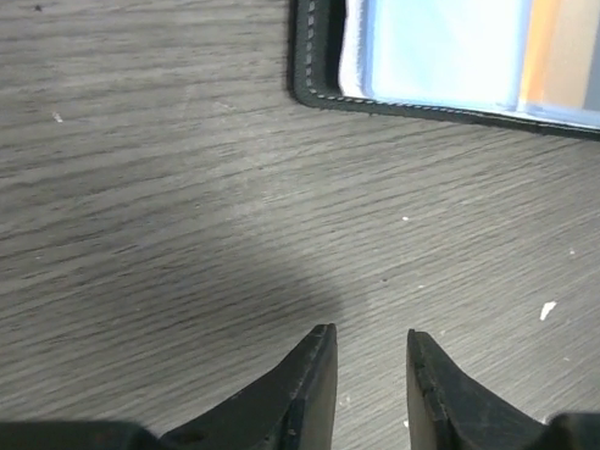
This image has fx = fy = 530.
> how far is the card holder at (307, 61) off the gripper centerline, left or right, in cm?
Close to 1.4 cm to the left.
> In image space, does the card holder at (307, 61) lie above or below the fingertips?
The card holder at (307, 61) appears above the fingertips in the photo.
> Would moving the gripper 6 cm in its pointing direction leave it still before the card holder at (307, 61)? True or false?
false
